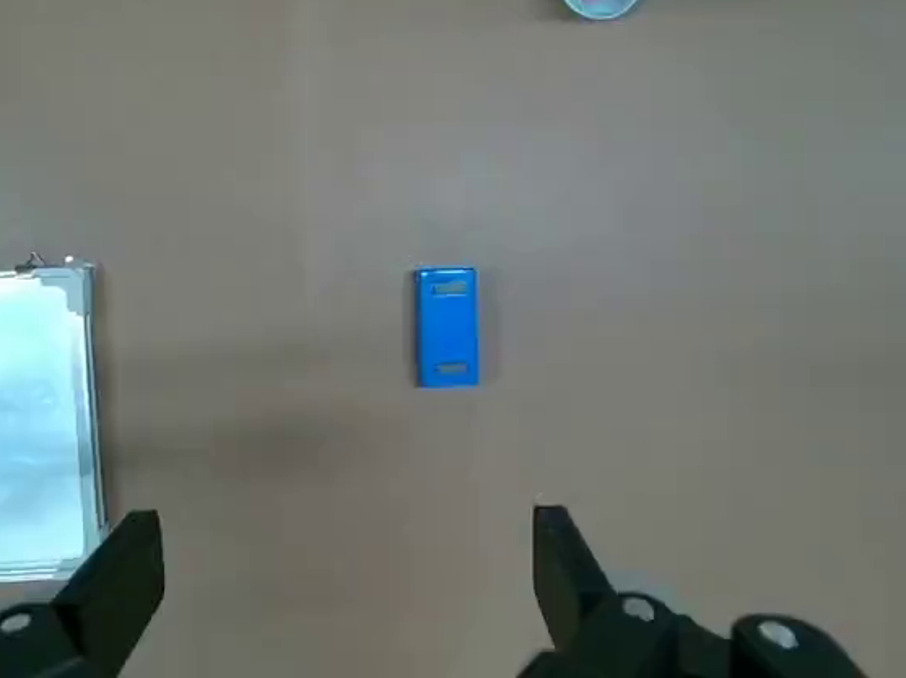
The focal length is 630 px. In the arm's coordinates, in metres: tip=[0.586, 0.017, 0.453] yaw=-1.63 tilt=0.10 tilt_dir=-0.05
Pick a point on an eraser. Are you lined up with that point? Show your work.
Eraser: at (446, 325)
Going straight down, the gripper lands at: (381, 339)
Error right in the image ~ 0.059 m
Error up in the image ~ 0.015 m
Image right, in the arm's axes = (cos(yaw), sin(yaw)) = (cos(-1.63), sin(-1.63)) = (-0.059, -0.998)
Image up, in the arm's axes = (-sin(yaw), cos(yaw)) = (0.998, -0.059)
Move = error right * image right + error up * image up = 0.059 * (-0.059, -0.998) + 0.015 * (0.998, -0.059) = (0.011, -0.060) m
Goal = tip + move = (0.586, 0.017) + (0.011, -0.060) = (0.597, -0.043) m
Length of the move = sqrt(0.011**2 + (-0.060)**2) = 0.061 m
Lined up (within 0.02 m)? 0.061 >= 0.02, so no
